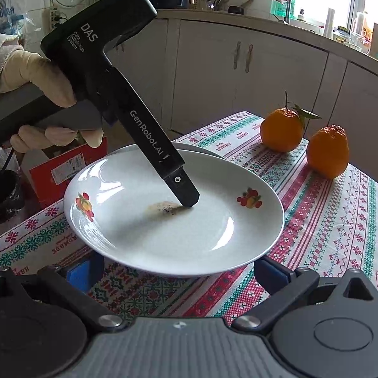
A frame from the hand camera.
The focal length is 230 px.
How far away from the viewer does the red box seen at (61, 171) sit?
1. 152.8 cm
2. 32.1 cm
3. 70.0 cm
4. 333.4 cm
3
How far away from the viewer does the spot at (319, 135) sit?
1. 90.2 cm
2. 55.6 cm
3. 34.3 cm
3
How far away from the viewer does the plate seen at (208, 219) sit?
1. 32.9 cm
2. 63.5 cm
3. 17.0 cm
3
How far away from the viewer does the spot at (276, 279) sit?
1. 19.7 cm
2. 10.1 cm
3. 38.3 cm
2
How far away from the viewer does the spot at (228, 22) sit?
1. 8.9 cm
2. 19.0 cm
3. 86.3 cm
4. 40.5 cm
3
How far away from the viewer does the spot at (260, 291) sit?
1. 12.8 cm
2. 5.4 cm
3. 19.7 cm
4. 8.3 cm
3
